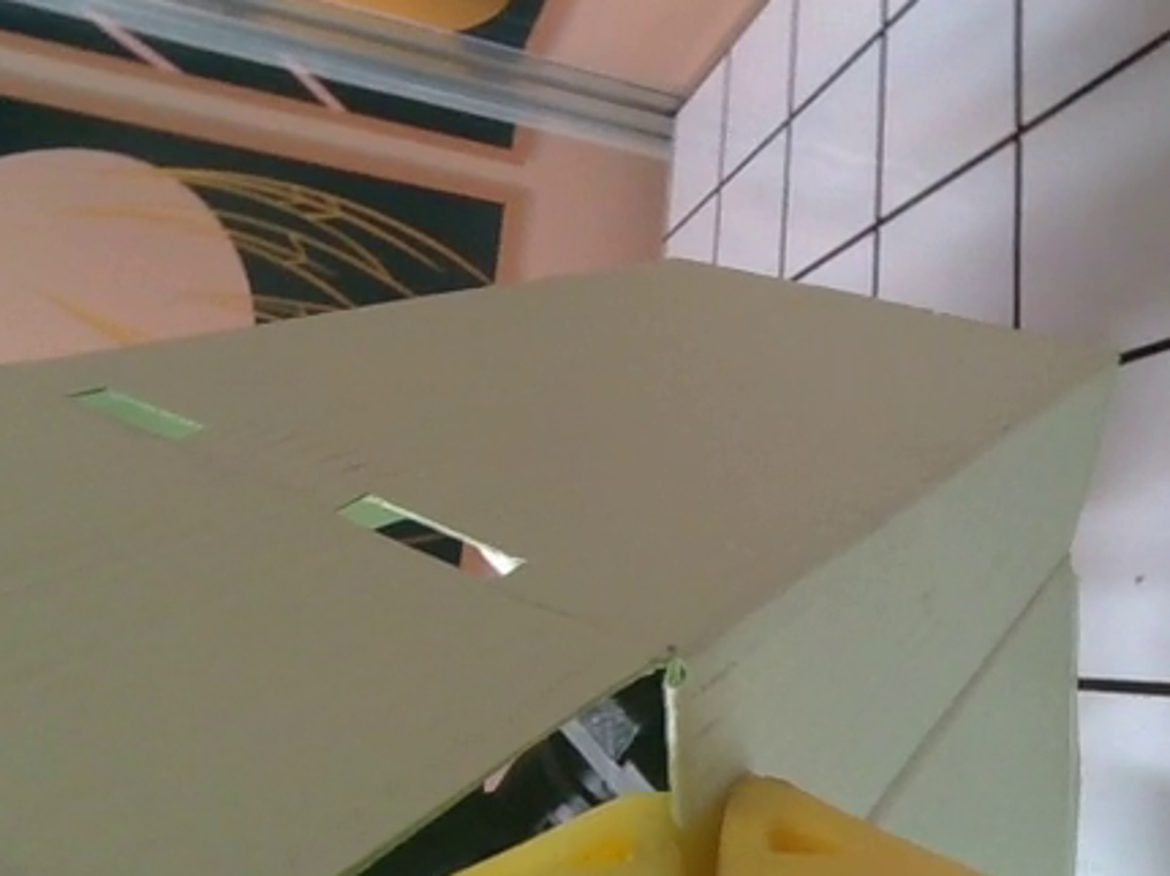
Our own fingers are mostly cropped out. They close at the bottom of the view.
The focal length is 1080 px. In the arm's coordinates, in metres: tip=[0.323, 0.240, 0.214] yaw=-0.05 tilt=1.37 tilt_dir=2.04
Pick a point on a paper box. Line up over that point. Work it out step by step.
Paper box: pixel (137, 695)
Where the gripper would land: right of the image
Error right in the image ≈ 0.012 m (as if seen from straight overhead; perspective puts the point's pixel left of the landing spot)
Error up in the image ≈ 0.006 m
Image right, in the arm's axes = (cos(yaw), sin(yaw)) = (cos(-0.05), sin(-0.05)) = (0.999, -0.050)
Image up, in the arm's axes = (-sin(yaw), cos(yaw)) = (0.050, 0.999)
Move = error right × image right + error up × image up = 0.012 × (0.999, -0.050) + 0.006 × (0.050, 0.999) = (0.012, 0.005) m
Goal = tip + move = (0.323, 0.240) + (0.012, 0.005) = (0.335, 0.245) m
Length of the move = √(0.012² + 0.005²) = 0.013 m
Lined up before moving (within 0.02 m)? 0.013 < 0.02, so yes
